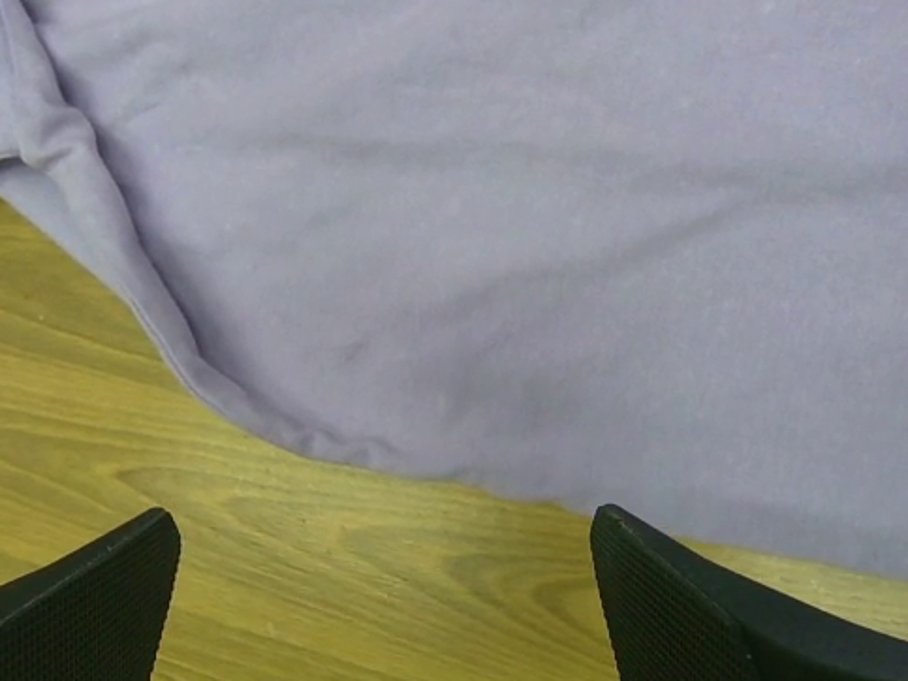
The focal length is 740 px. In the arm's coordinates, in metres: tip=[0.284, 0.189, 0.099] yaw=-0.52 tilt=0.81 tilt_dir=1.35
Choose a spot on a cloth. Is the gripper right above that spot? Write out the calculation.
Cloth: at (643, 243)
Spot straight below the gripper: (473, 462)
Error right in the image ~ 0.050 m
Error up in the image ~ 0.064 m
Image right, in the arm's axes = (cos(yaw), sin(yaw)) = (cos(-0.52), sin(-0.52)) = (0.868, -0.497)
Image up, in the arm's axes = (-sin(yaw), cos(yaw)) = (0.497, 0.868)
Move = error right * image right + error up * image up = 0.050 * (0.868, -0.497) + 0.064 * (0.497, 0.868) = (0.075, 0.031) m
New position = tip + move = (0.284, 0.189) + (0.075, 0.031) = (0.359, 0.220) m
Distance to move = sqrt(0.075**2 + 0.031**2) = 0.081 m
Lined up (within 0.02 m)? 0.081 >= 0.02, so no
